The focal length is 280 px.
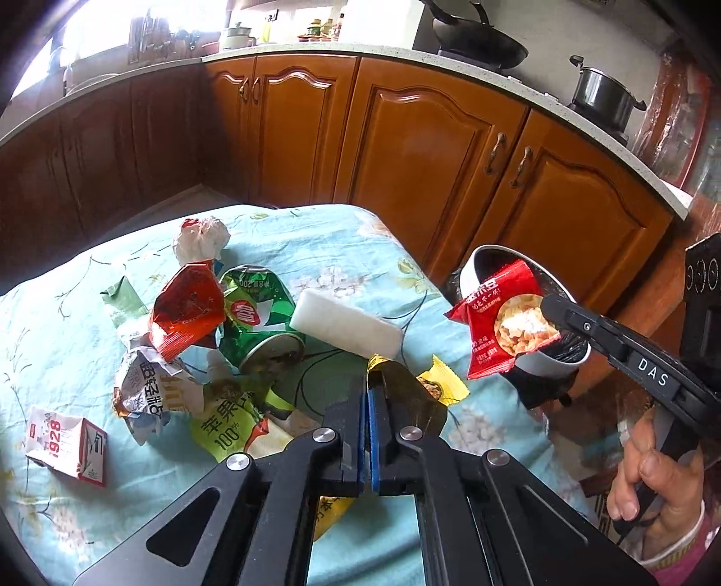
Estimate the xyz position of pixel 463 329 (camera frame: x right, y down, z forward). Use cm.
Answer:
(9.9, 2.1, 26.6)

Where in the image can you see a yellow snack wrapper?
(444, 383)

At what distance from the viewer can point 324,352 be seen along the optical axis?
0.224m

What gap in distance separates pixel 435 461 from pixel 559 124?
68.0cm

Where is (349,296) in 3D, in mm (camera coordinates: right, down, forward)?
(-15, -11, 271)

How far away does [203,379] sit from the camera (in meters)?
0.183

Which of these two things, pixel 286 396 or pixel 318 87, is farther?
pixel 318 87

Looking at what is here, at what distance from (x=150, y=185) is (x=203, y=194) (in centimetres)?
30.6

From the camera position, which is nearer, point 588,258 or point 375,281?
point 375,281

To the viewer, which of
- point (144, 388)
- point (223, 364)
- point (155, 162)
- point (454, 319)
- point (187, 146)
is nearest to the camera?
point (144, 388)

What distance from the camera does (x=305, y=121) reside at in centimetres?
72.2

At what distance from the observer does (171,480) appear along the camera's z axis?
0.125 metres

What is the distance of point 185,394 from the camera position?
0.135 m

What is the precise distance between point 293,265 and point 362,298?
0.084 m

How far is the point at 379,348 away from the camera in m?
0.195

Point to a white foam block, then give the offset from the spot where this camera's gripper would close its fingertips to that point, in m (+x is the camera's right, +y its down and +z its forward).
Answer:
(345, 326), offset (-0.013, -0.022, 0.059)

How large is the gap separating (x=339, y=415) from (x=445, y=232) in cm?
71.5

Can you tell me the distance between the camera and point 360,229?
34.8 cm

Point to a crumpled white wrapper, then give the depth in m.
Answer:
[149, 392], 0.120 m

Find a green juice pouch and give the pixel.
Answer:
(230, 426)

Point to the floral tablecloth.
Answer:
[59, 324]

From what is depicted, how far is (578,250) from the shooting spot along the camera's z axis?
53.4 centimetres

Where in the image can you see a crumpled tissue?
(201, 238)
